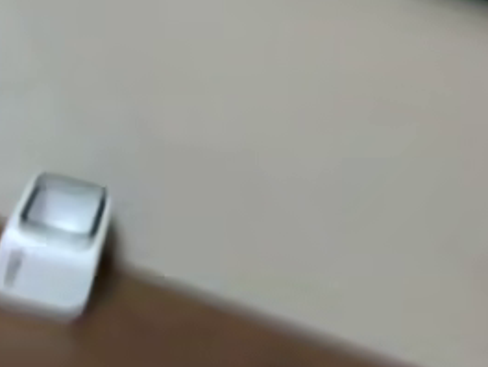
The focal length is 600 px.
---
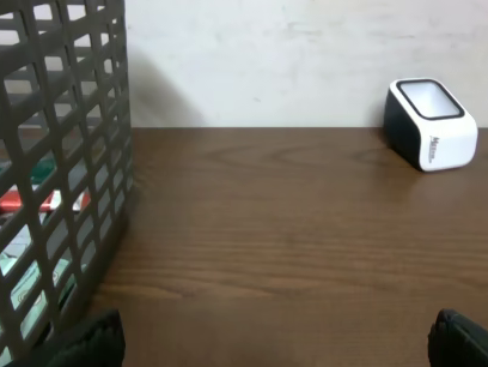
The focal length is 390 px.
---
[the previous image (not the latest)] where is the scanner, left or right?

left

